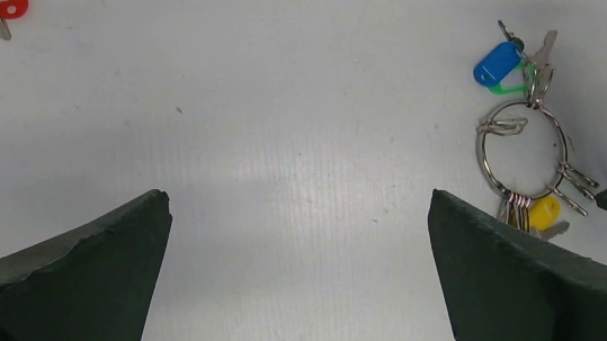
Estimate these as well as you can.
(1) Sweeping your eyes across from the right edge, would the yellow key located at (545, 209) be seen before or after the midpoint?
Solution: Before
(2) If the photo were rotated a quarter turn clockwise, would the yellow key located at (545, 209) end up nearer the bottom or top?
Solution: Bottom
